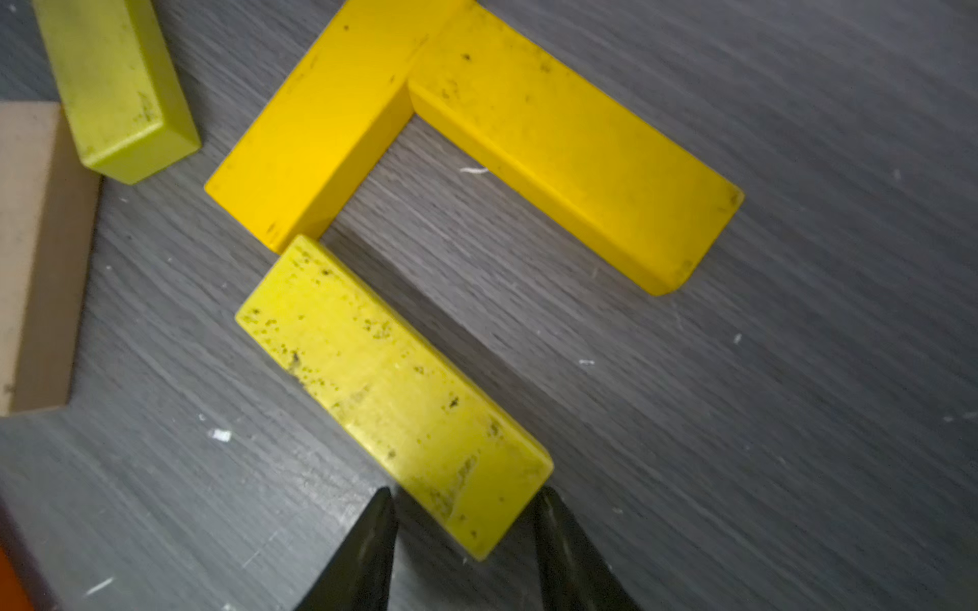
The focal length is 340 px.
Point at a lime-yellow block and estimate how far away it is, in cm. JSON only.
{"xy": [453, 448], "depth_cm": 8.5}
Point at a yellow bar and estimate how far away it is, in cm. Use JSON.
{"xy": [337, 113], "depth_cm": 9.7}
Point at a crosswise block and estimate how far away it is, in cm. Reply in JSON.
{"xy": [429, 58], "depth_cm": 9.6}
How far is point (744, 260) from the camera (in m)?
0.098
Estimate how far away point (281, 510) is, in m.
0.102
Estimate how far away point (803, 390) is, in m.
0.093
